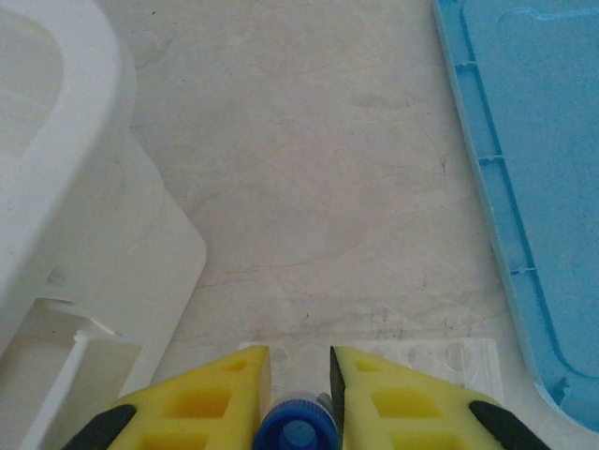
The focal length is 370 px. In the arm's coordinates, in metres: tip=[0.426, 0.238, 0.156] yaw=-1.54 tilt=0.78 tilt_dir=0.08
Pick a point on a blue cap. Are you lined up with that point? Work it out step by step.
Blue cap: pixel (298, 424)
Spot straight below the gripper: (311, 356)
Gap right in the image ~ 0.001 m
Gap up in the image ~ -0.009 m
Image right, in the arm's axes = (cos(yaw), sin(yaw)) = (cos(-1.54), sin(-1.54)) = (0.031, -1.000)
Image up, in the arm's axes = (-sin(yaw), cos(yaw)) = (1.000, 0.031)
Move = gap right * image right + gap up * image up = 0.001 * (0.031, -1.000) + (-0.009) * (1.000, 0.031) = (-0.009, -0.001) m
New position = tip + move = (0.426, 0.238) + (-0.009, -0.001) = (0.417, 0.237) m
Length of the move = sqrt((-0.009)**2 + (-0.001)**2) = 0.009 m
Lined up (within 0.02 m)? 0.009 < 0.02, so yes
